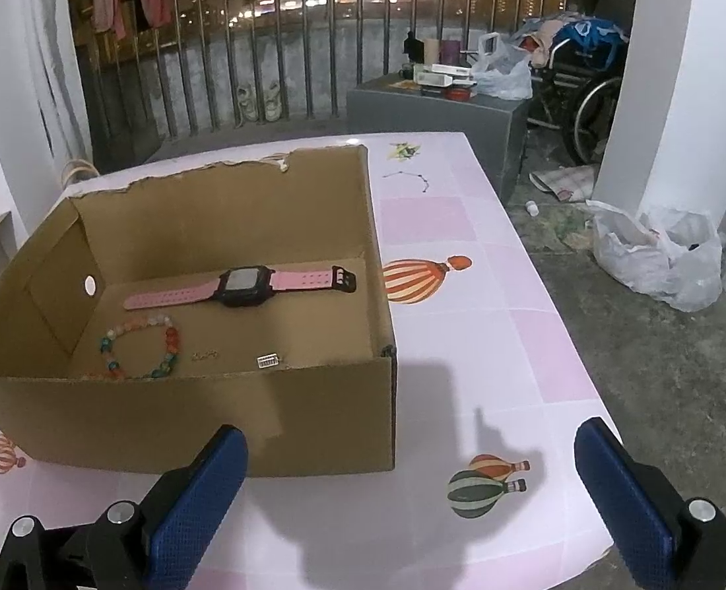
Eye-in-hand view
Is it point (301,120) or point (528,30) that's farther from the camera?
point (301,120)

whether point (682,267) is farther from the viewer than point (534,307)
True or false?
true

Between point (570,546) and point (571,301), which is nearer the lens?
point (570,546)

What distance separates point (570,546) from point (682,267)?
1169 mm

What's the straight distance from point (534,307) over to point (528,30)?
1708 mm

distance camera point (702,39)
678 mm

